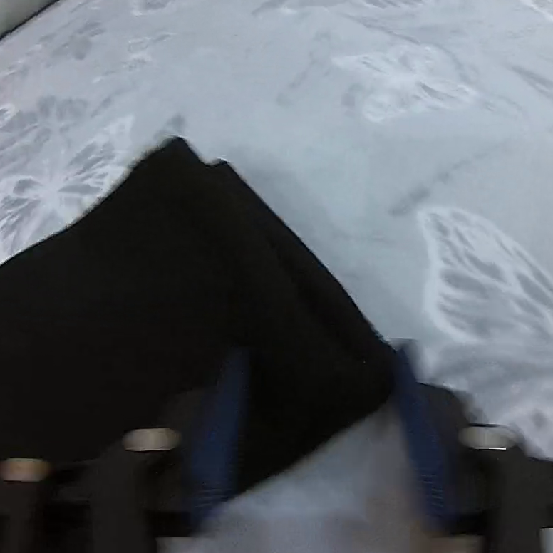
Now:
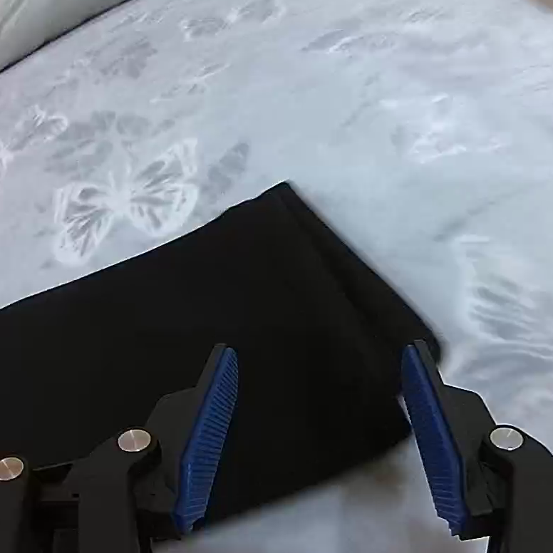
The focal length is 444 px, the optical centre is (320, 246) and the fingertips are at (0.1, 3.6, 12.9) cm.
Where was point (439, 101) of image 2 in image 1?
[400, 54]
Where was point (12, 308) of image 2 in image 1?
out of view
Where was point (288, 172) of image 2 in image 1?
[227, 146]
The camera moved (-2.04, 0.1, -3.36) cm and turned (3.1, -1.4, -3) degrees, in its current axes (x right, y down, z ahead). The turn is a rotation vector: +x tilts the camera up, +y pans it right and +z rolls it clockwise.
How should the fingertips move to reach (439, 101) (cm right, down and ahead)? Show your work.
Same point in image 1: (400, 54)
Lens distortion: too large to triangulate
Depth ≈ 26.5 cm
Right of the camera ≈ 7.5 cm
Down from the camera ≈ -9.3 cm
From the fingertips = (right, down, depth) − fingertips = (7.5, -9.3, 26.5) − (0.1, 3.6, 12.9) = (7.4, -12.9, 13.6) cm
Between the fingers? no
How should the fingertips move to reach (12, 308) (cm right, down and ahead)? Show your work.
Same point in image 1: out of view, so can't triangulate
Depth ≈ 19.4 cm
Right of the camera ≈ -16.5 cm
Down from the camera ≈ 3.3 cm
From the fingertips = (right, down, depth) − fingertips = (-16.5, 3.3, 19.4) − (0.1, 3.6, 12.9) = (-16.6, -0.3, 6.5) cm
Between the fingers? no
